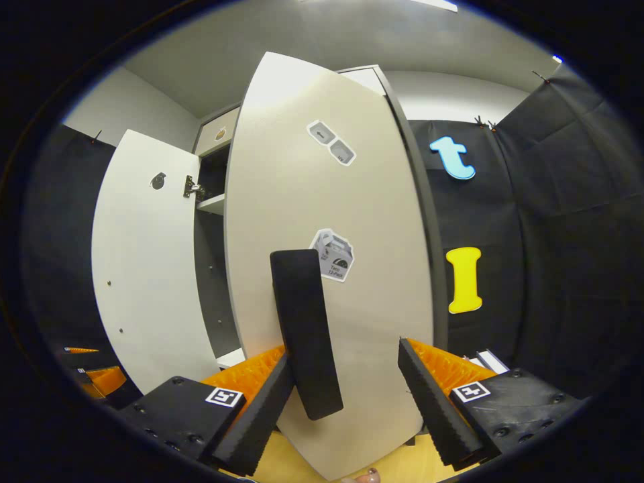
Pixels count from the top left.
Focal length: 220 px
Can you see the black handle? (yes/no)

Yes

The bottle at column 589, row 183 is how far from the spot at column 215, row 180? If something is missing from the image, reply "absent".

absent

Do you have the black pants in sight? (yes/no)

No

